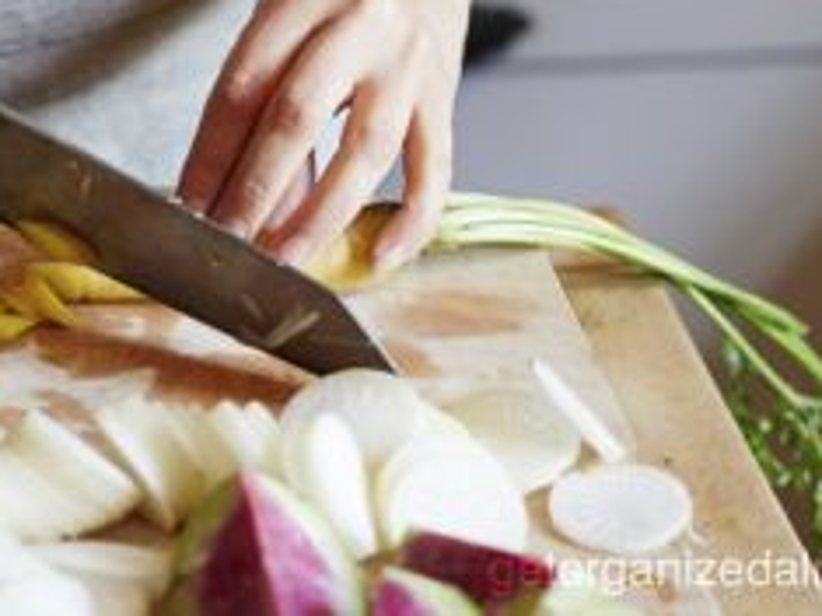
[request] Estimate how far the chef's knife @ (x=127, y=222) lies from the sliced radish @ (x=620, y=509) in the physical scene. Answer in a sentence.
[reply] Measured point to point, the sliced radish @ (x=620, y=509) and the chef's knife @ (x=127, y=222) are 19.7 centimeters apart.
[request] From end to end, how long is the sliced radish @ (x=620, y=509)? Answer in a sentence.
[reply] The true length of the sliced radish @ (x=620, y=509), not its pixel size, is 4.7 centimeters.
